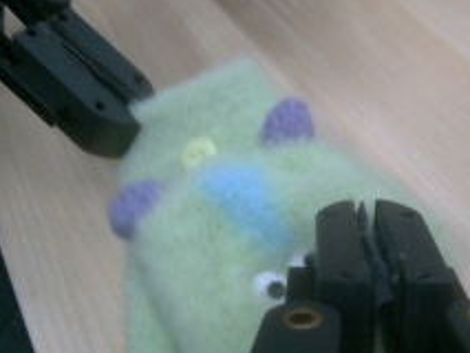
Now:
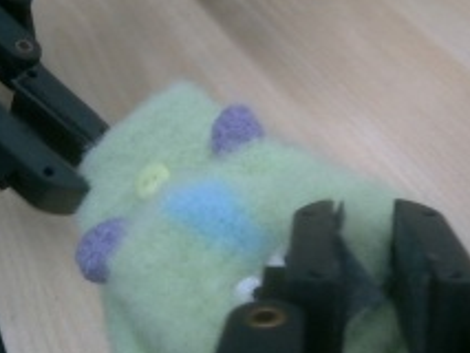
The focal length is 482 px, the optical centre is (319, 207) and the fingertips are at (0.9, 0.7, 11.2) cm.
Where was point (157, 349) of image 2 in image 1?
[168, 319]
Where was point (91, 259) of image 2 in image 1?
[122, 216]
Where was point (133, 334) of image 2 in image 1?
[147, 297]
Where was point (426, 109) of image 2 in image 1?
[432, 99]
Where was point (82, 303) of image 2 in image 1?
[99, 278]
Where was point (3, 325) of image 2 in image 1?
[22, 301]
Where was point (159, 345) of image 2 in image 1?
[170, 315]
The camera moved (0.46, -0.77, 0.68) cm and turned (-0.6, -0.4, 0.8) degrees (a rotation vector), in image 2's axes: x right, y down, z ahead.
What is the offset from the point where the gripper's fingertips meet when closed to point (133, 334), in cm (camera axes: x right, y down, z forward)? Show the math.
In image 1: (147, 297)
Lens distortion: small
With the camera's turn undone = (147, 297) rotated by (0.6, 0.4, -0.8) degrees = (152, 294)
Parallax in y = 294 - 334 = -40 px
Pixels from centre = 294 - 207 = 87 px
Depth = (focal length × move down - pixels from centre × move ahead) / parallax = (482 × (-0.77) - 87 × 0.68) / (-40) = (-371.14 - 59.16) / (-40) = -430.3 / (-40) = 10.8 cm
Right of the camera = (x - centre x) × depth / focal length = (133 - 319) × 10.8 / 482 = -4.2 cm
Down from the camera = (y - centre y) × depth / focal length = (334 - 207) × 10.8 / 482 = 2.8 cm
Offset = (right, down, depth) - fingertips = (-4.2, 2.8, 10.8) - (0.9, 0.7, 11.2) = (-5.1, 2.1, -0.4) cm
If I closed now, would that point be between the fingertips? no
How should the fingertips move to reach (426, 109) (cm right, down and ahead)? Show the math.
In image 1: (432, 99)
Lens distortion: small
With the camera's turn undone = (432, 99) rotated by (0.6, 0.4, -0.8) degrees = (434, 92)
Parallax in y = 92 - 109 = -17 px
Pixels from centre = 92 - 207 = -115 px
Depth = (focal length × move down - pixels from centre × move ahead) / parallax = (482 × (-0.77) - (-115) × 0.68) / (-17) = (-371.14 - (-78.2)) / (-17) = -292.94 / (-17) = 17.2 cm
Right of the camera = (x - centre x) × depth / focal length = (426 - 319) × 17.2 / 482 = 3.8 cm
Down from the camera = (y - centre y) × depth / focal length = (109 - 207) × 17.2 / 482 = -3.5 cm
Offset = (right, down, depth) - fingertips = (3.8, -3.5, 17.2) - (0.9, 0.7, 11.2) = (2.9, -4.2, 6.0) cm
If I closed now, would that point be between the fingertips? no
